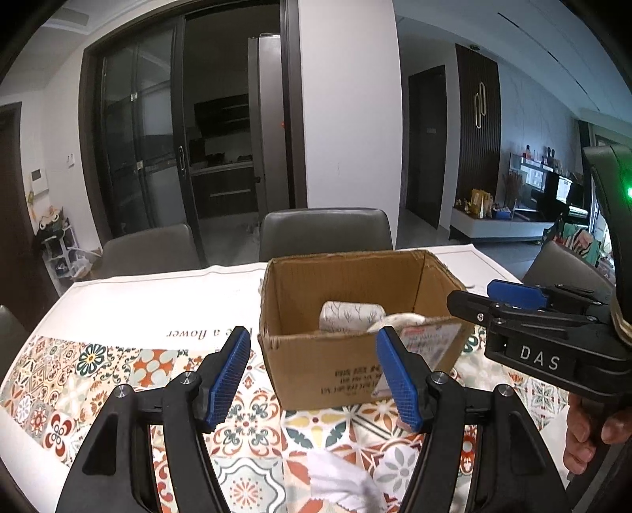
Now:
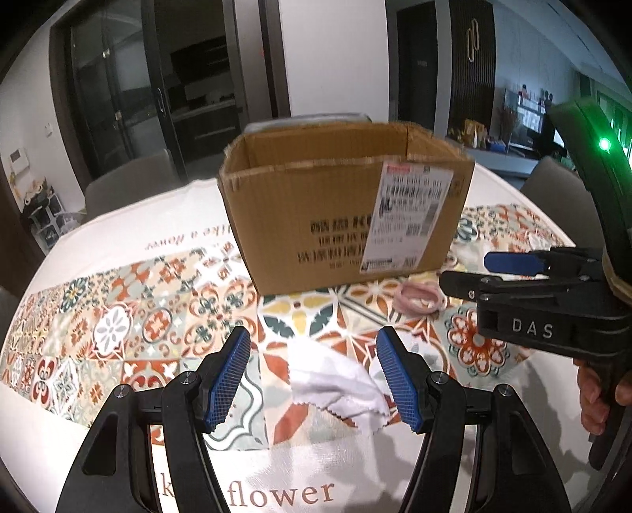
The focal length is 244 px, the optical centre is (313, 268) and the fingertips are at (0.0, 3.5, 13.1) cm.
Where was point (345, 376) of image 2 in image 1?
[353, 481]
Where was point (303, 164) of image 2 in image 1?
[335, 334]
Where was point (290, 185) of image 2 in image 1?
[322, 347]
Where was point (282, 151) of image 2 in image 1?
[308, 278]
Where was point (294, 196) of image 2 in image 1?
[324, 354]
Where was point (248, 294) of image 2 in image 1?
[271, 406]
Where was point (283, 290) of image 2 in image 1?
[304, 407]
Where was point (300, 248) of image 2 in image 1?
[324, 385]
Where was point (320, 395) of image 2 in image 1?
[333, 493]
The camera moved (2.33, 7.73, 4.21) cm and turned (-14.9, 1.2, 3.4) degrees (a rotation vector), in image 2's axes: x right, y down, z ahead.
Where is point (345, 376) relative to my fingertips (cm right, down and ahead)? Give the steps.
In image 1: (353, 481)
Lens distortion: too large to triangulate
Depth by eye: about 19.1 cm
Right of the camera: about 2.7 cm
Down from the camera: about 9.2 cm
From the fingertips = (right, down, depth) - fingertips = (2.7, 9.2, 19.1) - (0.0, 3.5, 13.1) = (2.7, 5.7, 6.0) cm
Between the fingers? no
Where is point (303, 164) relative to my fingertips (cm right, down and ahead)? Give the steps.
In image 1: (335, 334)
Lens distortion: too large to triangulate
Depth by eye: about 16.6 cm
Right of the camera: about -0.7 cm
Down from the camera: about -7.6 cm
From the fingertips = (right, down, depth) - fingertips = (-0.7, -7.6, 16.6) - (0.0, 3.5, 13.1) = (-0.7, -11.1, 3.5) cm
Between the fingers? no
